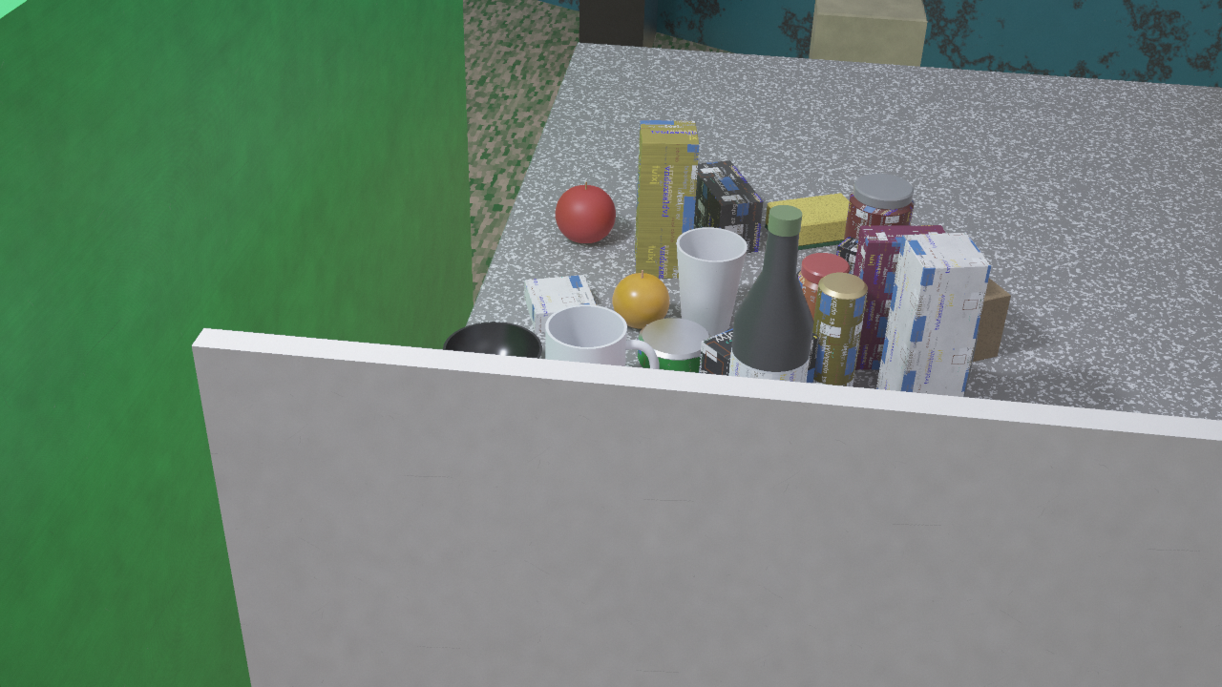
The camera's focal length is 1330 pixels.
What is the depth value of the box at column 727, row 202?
approximately 1.72 m
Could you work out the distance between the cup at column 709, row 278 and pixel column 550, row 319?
approximately 0.22 m
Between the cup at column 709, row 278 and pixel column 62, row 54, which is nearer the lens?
pixel column 62, row 54
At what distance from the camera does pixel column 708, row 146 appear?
approximately 2.04 m
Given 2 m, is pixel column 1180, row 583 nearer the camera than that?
yes
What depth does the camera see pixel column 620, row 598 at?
approximately 0.88 m
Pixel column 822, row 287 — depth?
approximately 1.44 m
